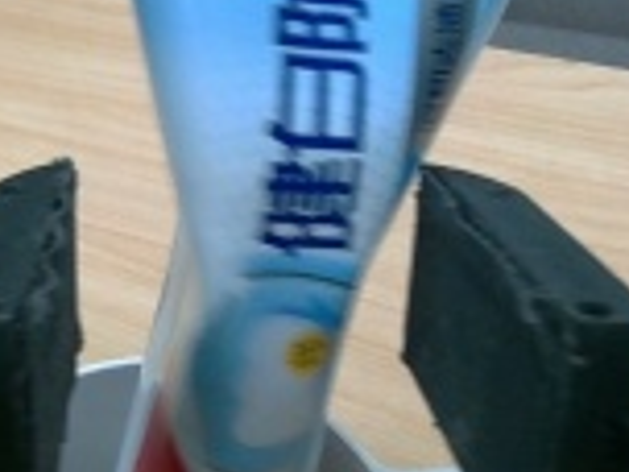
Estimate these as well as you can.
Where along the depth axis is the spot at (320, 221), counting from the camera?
3in
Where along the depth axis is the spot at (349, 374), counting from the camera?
11in
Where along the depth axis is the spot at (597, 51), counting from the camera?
64in
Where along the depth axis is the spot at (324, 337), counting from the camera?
4in
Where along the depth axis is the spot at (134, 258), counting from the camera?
12in
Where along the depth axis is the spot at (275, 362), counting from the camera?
4in
